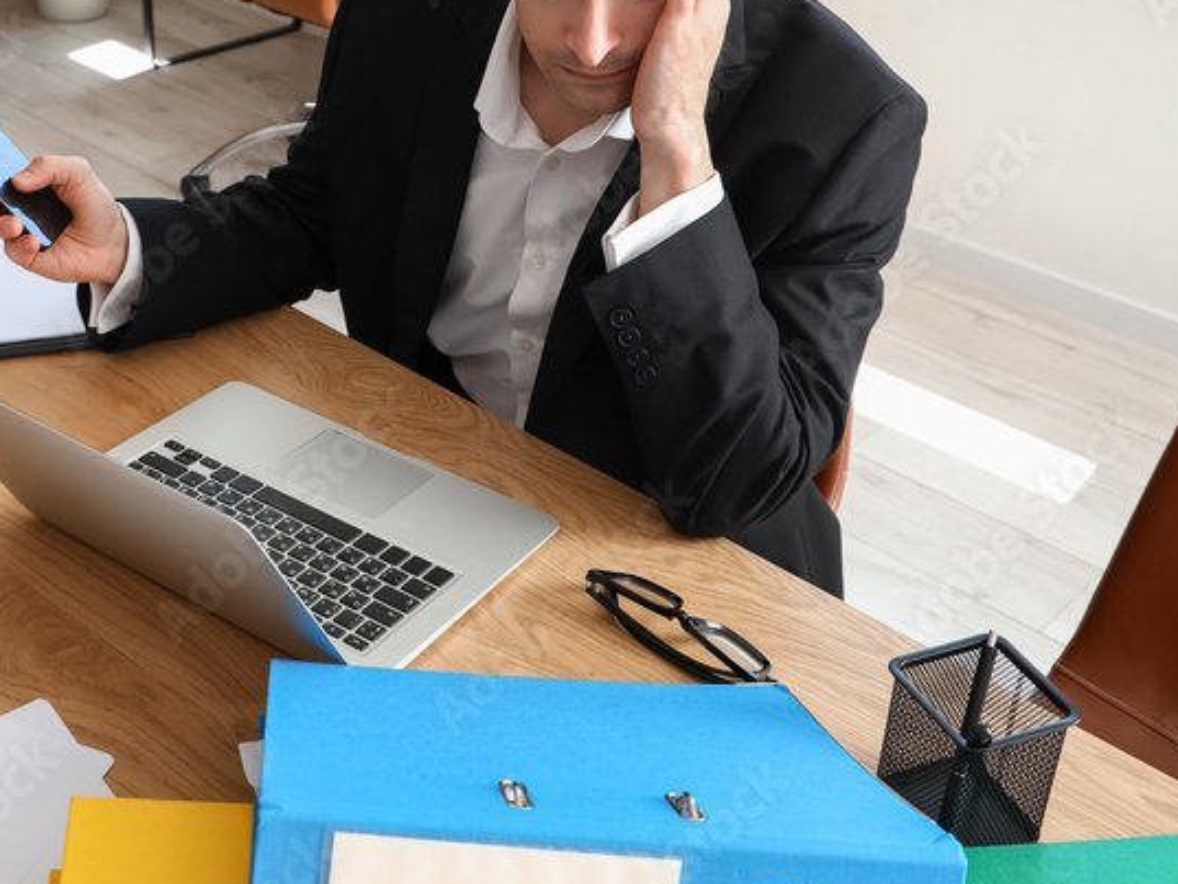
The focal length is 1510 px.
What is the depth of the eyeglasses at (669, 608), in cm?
101.9
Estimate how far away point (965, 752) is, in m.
0.861
